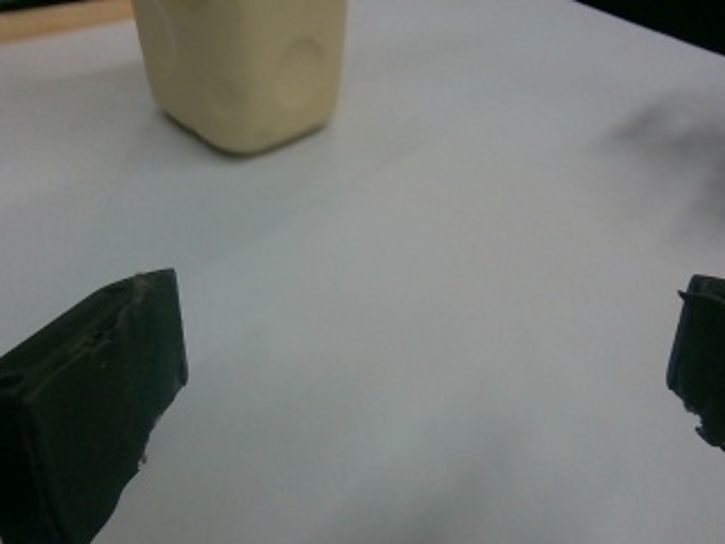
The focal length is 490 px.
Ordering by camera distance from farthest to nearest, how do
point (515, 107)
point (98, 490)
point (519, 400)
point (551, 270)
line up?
1. point (515, 107)
2. point (551, 270)
3. point (519, 400)
4. point (98, 490)

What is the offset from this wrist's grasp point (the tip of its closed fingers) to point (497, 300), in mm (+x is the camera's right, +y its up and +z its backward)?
(44, -5, -95)

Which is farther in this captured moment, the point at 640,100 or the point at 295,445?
the point at 640,100

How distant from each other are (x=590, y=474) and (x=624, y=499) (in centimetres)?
1.2

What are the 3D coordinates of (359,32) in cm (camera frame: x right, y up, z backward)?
(-0.2, 19.3, -39.6)

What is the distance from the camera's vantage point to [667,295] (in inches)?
8.81

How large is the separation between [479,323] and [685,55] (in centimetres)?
44.2

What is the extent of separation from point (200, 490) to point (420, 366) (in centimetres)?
8.3

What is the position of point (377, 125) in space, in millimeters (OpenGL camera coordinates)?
(9, 89, -298)

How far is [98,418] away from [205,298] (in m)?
0.127

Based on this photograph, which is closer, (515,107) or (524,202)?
(524,202)

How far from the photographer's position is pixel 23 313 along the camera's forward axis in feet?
0.579

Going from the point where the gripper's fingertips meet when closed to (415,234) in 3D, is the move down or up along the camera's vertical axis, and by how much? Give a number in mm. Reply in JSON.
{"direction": "up", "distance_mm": 25}

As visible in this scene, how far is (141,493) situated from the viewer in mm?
140

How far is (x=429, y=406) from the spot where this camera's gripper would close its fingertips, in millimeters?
70

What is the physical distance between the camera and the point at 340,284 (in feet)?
0.671

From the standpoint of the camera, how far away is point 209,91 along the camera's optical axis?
230 mm

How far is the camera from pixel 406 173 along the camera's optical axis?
0.266 metres

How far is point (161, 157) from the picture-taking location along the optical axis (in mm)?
249

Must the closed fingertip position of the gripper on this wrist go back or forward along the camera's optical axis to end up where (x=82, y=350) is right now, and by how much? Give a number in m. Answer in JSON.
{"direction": "back", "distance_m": 0.049}

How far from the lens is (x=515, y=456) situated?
0.160m

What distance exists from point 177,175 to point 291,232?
67 mm

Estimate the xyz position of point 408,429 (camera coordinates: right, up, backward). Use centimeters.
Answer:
(1.6, -5.2, -16.3)

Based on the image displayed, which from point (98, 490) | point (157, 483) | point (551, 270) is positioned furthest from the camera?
point (551, 270)

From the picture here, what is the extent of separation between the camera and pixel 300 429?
6.24 inches

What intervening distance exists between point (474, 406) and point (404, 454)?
0.105ft

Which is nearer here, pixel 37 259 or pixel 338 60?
pixel 37 259
